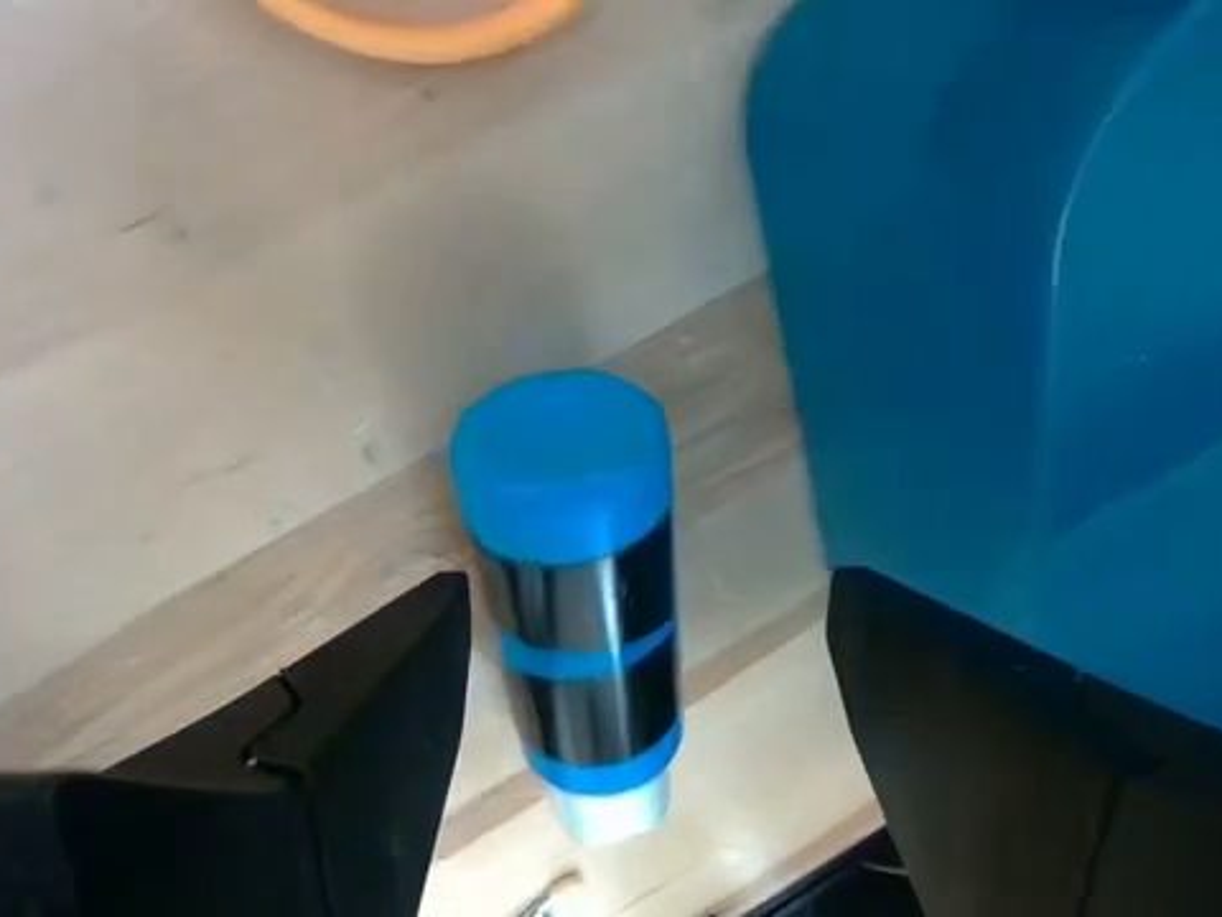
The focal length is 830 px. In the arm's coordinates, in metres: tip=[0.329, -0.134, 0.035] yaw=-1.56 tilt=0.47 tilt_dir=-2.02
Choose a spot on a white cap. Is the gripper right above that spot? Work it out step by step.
White cap: pixel (602, 818)
Spot straight below the gripper: (619, 553)
Gap right in the picture ≈ -0.002 m
Gap up in the picture ≈ -0.062 m
Picture right, in the arm's axes = (cos(yaw), sin(yaw)) = (cos(-1.56), sin(-1.56)) = (0.011, -1.000)
Picture up, in the arm's axes = (-sin(yaw), cos(yaw)) = (1.000, 0.011)
Move = gap right * picture right + gap up * picture up = -0.002 * (0.011, -1.000) + (-0.062) * (1.000, 0.011) = (-0.062, 0.001) m
New position = tip + move = (0.329, -0.134) + (-0.062, 0.001) = (0.267, -0.133) m
Distance to move = sqrt((-0.062)^2 + 0.001^2) = 0.062 m
Lined up (within 0.02 m)? 0.062 >= 0.02, so no
